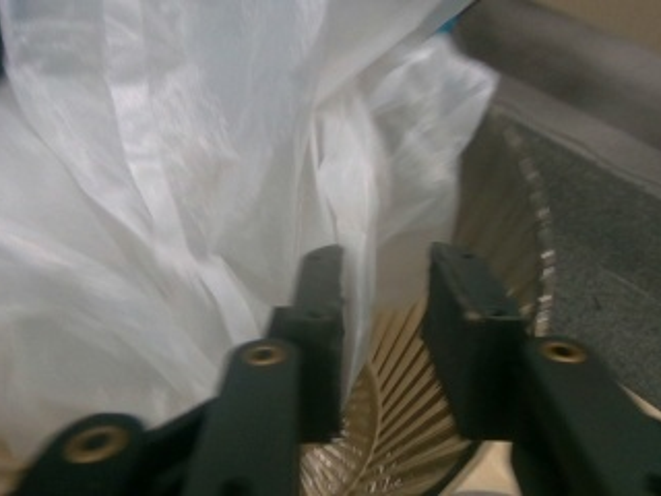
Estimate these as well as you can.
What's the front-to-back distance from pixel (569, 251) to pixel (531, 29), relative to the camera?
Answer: 0.56 m
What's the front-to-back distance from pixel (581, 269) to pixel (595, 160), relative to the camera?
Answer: 0.22 m
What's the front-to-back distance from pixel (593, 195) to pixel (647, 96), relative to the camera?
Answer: 0.27 m
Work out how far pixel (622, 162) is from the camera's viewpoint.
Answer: 1.38 m
